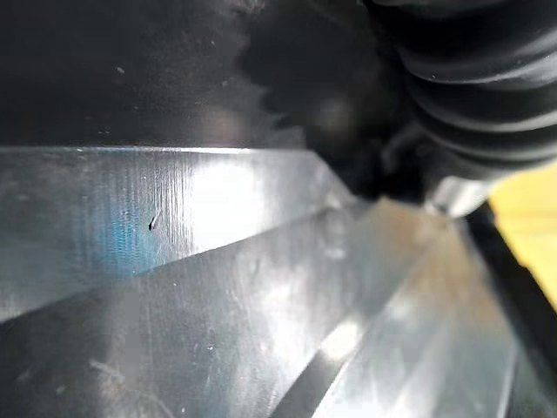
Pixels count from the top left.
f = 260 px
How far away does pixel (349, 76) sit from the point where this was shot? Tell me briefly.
Depth: 7.4 cm.
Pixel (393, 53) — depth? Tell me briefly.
I'd estimate 6.9 cm.
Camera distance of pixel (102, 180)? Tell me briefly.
It's about 5.7 cm away.
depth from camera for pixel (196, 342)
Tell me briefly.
7.0 cm or so.
